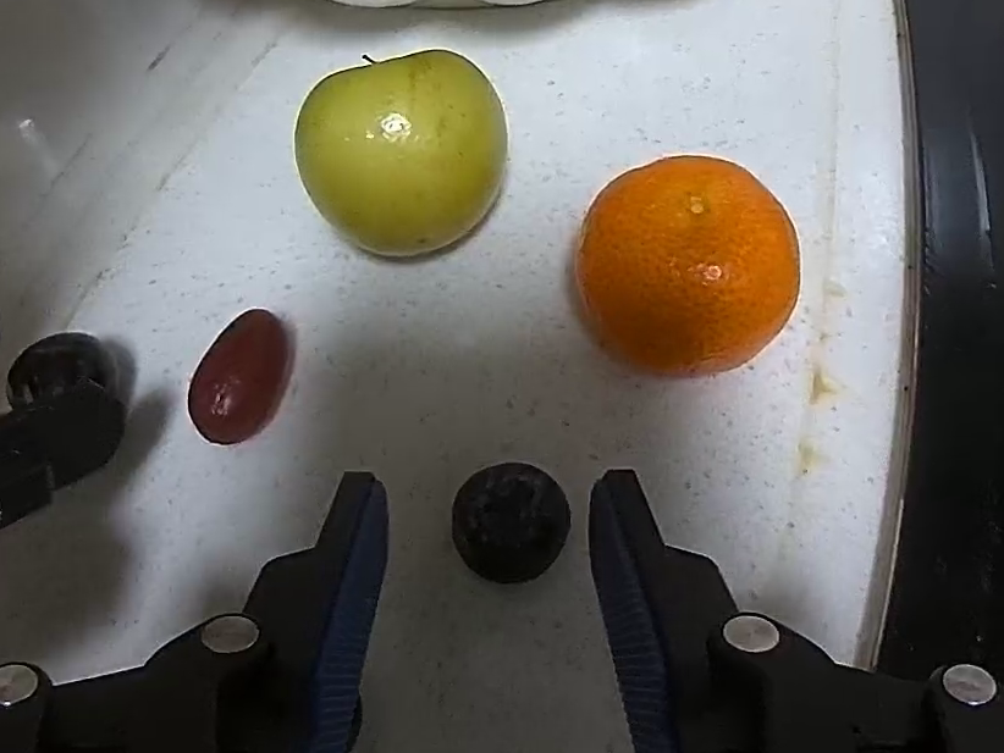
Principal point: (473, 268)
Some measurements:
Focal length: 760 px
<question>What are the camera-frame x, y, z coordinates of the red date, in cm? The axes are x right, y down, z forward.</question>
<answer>[-5.3, 1.9, 15.4]</answer>
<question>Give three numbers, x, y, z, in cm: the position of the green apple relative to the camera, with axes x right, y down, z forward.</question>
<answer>[-1.8, -2.8, 15.1]</answer>
